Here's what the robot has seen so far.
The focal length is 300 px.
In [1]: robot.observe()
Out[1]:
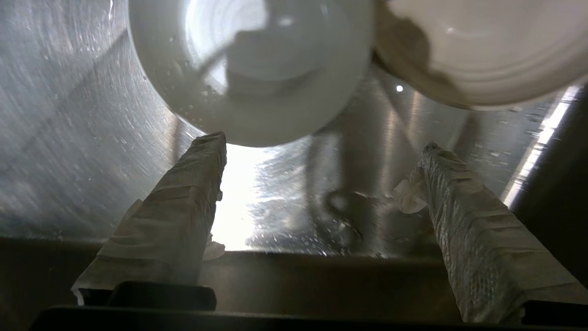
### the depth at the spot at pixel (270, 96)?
20.1 centimeters

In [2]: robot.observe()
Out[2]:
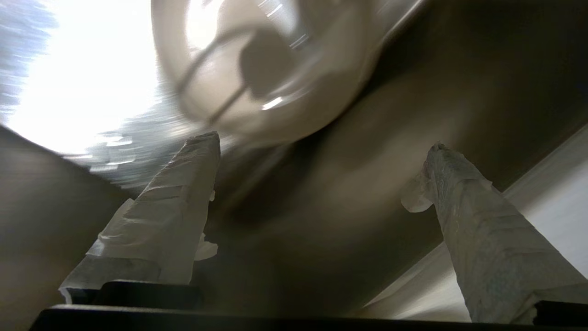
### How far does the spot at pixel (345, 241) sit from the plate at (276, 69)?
17.8 centimeters

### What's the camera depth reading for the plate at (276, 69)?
29.3 centimeters

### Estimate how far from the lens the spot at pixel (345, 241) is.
21.7 centimeters

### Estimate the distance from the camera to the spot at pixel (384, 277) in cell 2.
18.3 centimeters

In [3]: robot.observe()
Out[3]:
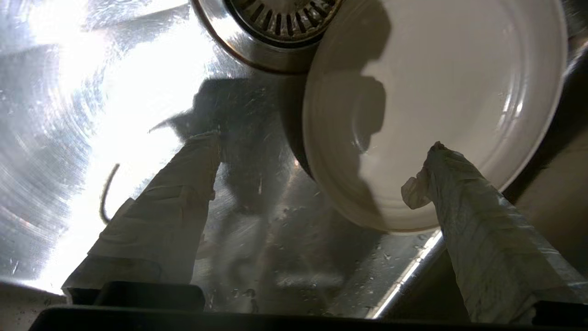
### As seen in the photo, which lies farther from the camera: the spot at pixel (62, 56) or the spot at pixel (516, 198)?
the spot at pixel (516, 198)

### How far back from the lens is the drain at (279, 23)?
19.1 centimeters

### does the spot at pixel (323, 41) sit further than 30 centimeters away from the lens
no

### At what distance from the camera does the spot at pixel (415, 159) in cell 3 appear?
24.3 centimeters

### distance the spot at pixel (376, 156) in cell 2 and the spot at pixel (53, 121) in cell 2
28.6 centimeters

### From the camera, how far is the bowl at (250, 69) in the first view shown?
19.6 centimeters

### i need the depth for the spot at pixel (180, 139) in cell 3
20.1 centimeters

